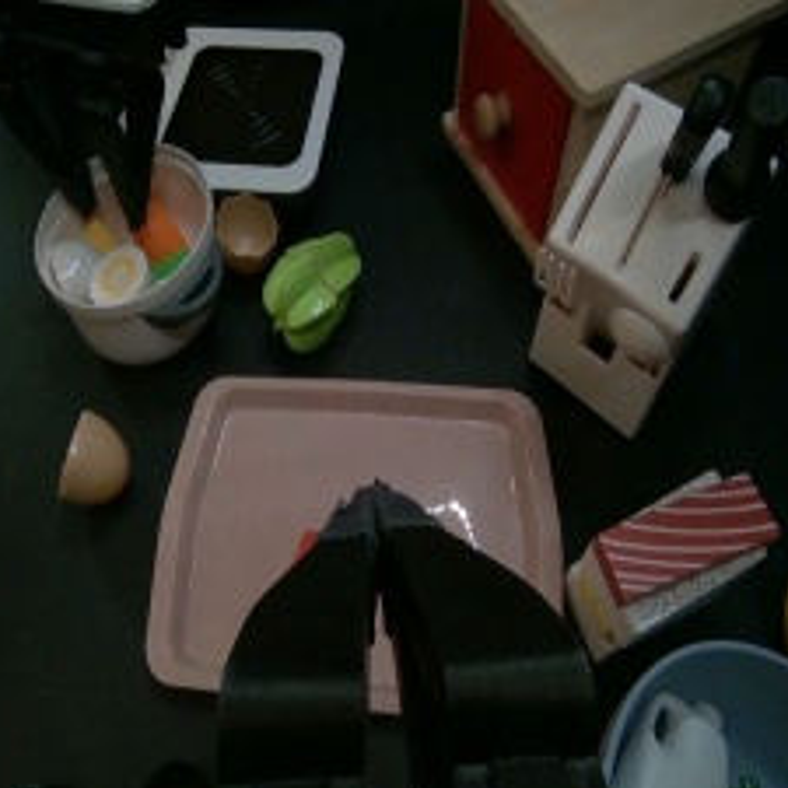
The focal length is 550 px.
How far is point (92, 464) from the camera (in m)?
0.29
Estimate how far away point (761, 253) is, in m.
0.37
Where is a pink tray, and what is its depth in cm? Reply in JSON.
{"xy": [250, 527], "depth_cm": 30.6}
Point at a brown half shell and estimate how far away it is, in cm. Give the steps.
Pixel: (96, 457)
Opposite edges: (69, 454), (126, 468)
Apparent size = √((126 - 69)² + (468 - 454)²) = 59 px
True size ≈ 3.0 cm
Depth = focal length × true size / apparent size = 550 × 3.0 / 59 = 28.0 cm
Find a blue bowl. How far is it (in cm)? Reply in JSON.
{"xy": [765, 712], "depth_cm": 22.8}
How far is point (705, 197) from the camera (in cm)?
22.3
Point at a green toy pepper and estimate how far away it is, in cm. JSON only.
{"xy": [313, 288], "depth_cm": 33.4}
